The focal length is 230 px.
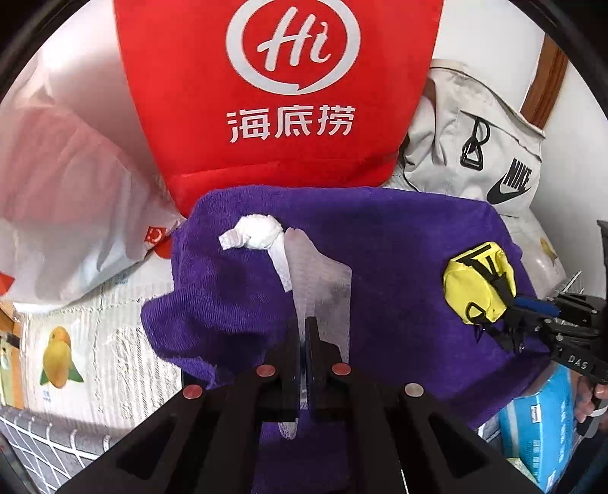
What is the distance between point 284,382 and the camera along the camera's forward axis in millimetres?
72

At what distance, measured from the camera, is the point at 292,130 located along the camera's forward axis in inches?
6.12

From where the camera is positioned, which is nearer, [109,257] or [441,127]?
[109,257]

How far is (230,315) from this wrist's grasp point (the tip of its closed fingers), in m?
0.041

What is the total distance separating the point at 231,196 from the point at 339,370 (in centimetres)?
15.3

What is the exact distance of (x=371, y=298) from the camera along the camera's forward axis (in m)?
0.165

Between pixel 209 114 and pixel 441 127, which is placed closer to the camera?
pixel 209 114

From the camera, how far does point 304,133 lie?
16.0 centimetres

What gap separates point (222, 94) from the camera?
117 millimetres

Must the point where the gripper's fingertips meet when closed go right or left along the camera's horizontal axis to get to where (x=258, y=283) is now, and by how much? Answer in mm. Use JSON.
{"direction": "left", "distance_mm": 28}

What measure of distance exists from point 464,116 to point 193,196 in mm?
296

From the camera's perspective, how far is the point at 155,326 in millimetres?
110

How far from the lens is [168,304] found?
117 mm

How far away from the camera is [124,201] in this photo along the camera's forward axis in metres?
0.148

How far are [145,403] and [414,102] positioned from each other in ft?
1.063

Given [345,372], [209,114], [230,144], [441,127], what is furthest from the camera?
[441,127]

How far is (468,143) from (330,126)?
16.8 centimetres

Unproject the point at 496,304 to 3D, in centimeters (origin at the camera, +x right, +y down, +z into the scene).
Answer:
(18.6, 3.8, 16.1)

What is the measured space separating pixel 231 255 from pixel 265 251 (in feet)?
0.085

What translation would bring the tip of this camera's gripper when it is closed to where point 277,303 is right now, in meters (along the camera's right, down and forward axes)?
(-0.015, -0.009, 0.023)

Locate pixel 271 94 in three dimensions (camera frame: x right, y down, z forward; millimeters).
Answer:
(-19, -115, 126)

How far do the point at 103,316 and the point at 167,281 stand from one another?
7.6cm

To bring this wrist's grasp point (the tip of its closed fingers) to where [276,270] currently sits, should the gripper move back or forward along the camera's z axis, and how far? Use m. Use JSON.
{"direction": "forward", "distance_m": 0.034}

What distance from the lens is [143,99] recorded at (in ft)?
0.329

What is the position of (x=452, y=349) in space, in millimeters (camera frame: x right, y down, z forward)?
(127, 71, 155)

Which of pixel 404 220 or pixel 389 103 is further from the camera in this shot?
pixel 404 220

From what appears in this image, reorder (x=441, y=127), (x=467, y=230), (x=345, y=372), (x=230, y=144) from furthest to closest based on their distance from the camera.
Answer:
(x=467, y=230) → (x=441, y=127) → (x=230, y=144) → (x=345, y=372)
